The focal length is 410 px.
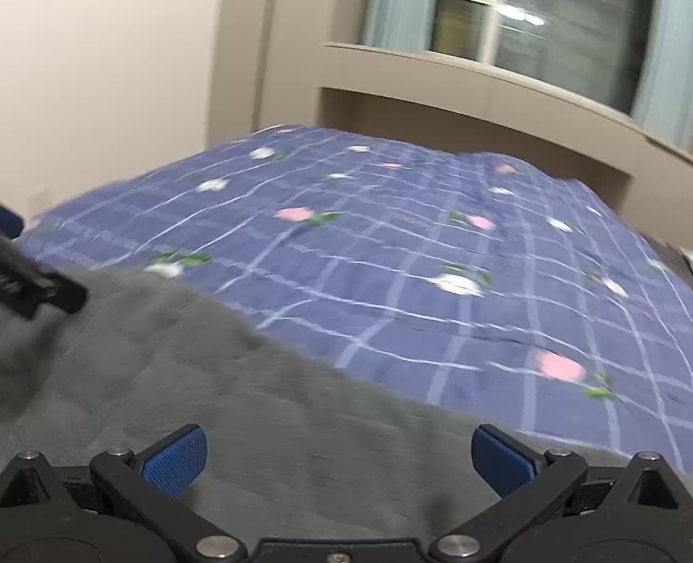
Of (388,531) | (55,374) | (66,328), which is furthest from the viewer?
(66,328)

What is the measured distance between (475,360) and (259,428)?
0.589 ft

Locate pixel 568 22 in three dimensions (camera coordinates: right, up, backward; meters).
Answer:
(1.244, 1.520, -1.736)

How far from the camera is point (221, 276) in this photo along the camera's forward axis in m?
0.352

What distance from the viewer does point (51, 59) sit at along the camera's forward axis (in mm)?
890

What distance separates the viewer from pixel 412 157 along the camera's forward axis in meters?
0.986

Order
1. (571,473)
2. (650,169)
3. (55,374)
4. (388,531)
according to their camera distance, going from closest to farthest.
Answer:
1. (571,473)
2. (388,531)
3. (55,374)
4. (650,169)

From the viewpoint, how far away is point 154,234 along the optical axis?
16.26 inches

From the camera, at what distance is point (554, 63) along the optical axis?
6.137 feet

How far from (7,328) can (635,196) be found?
1886mm

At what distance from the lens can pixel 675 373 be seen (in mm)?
314

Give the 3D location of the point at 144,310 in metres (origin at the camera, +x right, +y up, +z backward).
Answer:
(-0.132, -0.016, -0.246)

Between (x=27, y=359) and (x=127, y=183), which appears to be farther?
(x=127, y=183)

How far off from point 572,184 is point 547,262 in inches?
27.67

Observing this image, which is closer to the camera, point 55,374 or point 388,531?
point 388,531

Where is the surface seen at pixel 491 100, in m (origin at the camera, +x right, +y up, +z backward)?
(0.563, 0.724, -1.432)

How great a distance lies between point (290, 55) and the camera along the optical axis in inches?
61.80

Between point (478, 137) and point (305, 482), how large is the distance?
174.4 cm

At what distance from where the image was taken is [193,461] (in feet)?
0.373

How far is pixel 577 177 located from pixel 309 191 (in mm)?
1489

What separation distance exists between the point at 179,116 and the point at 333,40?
2.453 ft

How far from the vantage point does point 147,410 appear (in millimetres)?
188

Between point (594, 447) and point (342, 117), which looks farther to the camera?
point (342, 117)
